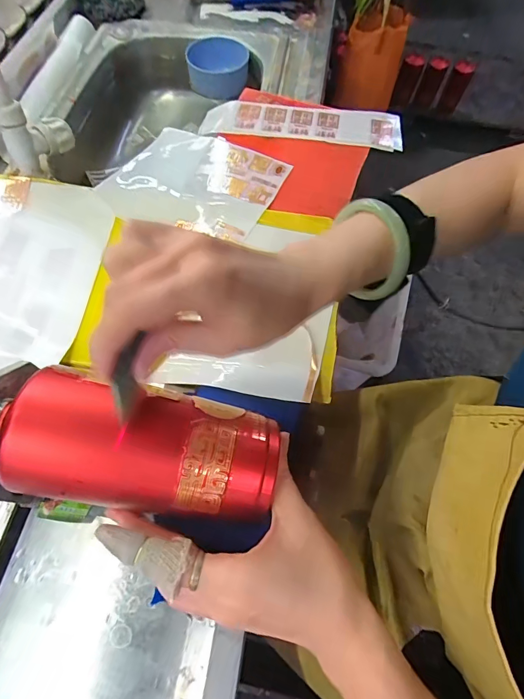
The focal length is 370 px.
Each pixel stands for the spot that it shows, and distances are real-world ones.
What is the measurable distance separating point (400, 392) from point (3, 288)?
49.0 centimetres

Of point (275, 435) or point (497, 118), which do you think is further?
point (497, 118)

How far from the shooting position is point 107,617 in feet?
0.956

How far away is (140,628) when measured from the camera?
29.0 cm

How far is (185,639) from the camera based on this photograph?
0.938ft

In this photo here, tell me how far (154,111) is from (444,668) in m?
0.897

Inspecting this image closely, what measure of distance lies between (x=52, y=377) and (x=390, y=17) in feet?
3.676

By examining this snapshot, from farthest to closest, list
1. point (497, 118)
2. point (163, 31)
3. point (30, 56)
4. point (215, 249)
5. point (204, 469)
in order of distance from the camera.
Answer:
point (497, 118) → point (163, 31) → point (30, 56) → point (204, 469) → point (215, 249)

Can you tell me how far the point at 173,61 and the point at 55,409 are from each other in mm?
772

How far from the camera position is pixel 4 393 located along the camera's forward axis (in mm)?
267

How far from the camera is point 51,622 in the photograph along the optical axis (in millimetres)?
290

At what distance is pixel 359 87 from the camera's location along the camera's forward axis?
101.4 centimetres

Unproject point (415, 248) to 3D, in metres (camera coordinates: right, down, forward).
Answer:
(0.111, -0.073, 0.269)

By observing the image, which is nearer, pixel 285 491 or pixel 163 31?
pixel 285 491

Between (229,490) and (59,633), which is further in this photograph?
(59,633)

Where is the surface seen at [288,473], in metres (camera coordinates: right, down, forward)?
(0.018, 0.086, 0.256)

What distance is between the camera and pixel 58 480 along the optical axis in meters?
0.229

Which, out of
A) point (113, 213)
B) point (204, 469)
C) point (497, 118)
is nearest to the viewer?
point (204, 469)

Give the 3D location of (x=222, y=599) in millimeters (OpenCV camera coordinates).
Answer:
(-22, 140, 208)

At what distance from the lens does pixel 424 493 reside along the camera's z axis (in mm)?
343

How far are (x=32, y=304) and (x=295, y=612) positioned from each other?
1.304 ft

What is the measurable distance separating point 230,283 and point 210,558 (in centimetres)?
15.7

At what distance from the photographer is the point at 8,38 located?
62.5 cm
